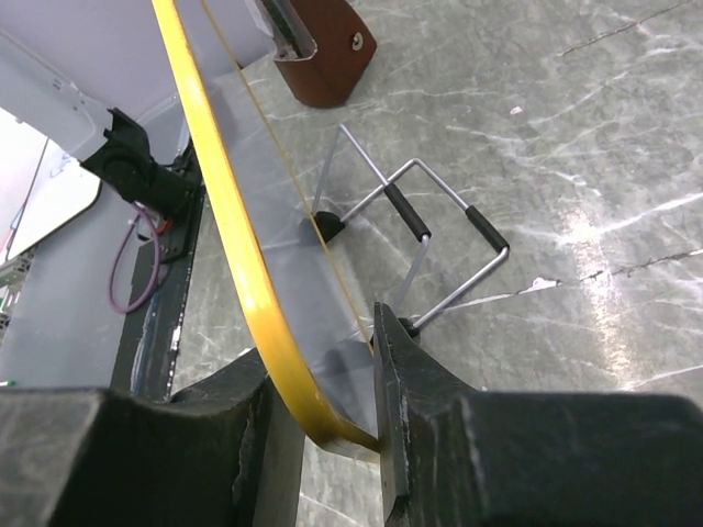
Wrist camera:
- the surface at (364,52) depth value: 542 millimeters
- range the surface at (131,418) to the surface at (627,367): 315 millimeters
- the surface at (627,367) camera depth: 279 millimeters
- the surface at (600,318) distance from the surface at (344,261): 235 millimeters
